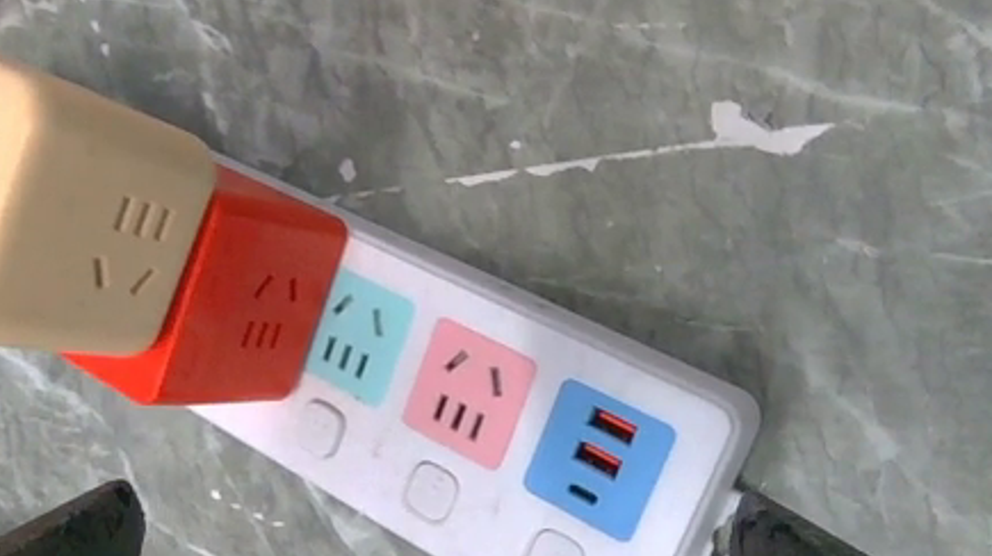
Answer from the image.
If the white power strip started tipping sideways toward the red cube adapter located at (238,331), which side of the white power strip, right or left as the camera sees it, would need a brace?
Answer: left
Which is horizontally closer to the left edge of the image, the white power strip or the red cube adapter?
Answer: the red cube adapter
